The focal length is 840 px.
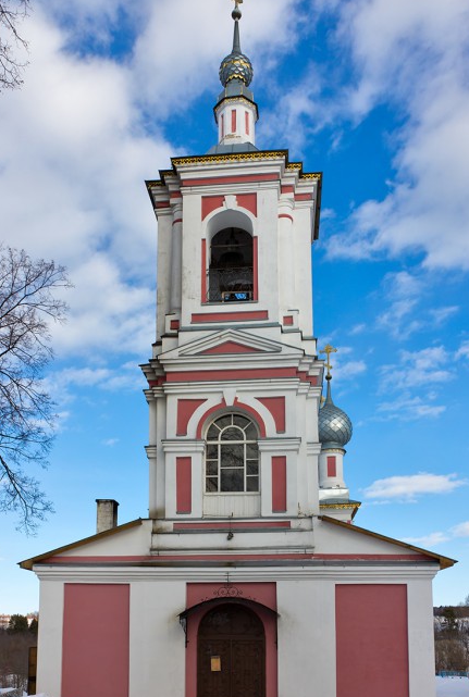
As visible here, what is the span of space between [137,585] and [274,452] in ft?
11.8

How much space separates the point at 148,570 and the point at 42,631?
2.29 meters

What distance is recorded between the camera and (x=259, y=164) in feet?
59.5

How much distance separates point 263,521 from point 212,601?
179cm

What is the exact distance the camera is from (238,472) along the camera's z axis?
16.6m

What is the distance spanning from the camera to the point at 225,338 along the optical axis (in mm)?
17078

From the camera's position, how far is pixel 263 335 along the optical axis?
17237 millimetres

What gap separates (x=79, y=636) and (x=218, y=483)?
3.84 metres

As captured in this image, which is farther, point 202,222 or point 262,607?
point 202,222

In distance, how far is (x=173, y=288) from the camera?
18531 mm

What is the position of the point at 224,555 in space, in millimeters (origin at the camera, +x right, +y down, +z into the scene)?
(-186, 3913, 15979)

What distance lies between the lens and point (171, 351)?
1706 cm

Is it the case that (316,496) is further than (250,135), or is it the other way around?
(250,135)

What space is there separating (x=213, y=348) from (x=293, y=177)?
4488 mm

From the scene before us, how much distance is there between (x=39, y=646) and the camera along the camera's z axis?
15.8m

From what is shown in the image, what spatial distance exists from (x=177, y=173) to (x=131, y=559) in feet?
27.1

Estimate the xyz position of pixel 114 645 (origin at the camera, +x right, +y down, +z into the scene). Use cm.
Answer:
(-222, 551, 1565)

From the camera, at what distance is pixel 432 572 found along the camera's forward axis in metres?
15.5

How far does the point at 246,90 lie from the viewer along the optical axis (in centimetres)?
2065

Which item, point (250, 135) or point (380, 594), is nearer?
point (380, 594)

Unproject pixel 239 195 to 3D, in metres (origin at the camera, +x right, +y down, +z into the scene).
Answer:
(0.12, -3.30, 18.18)
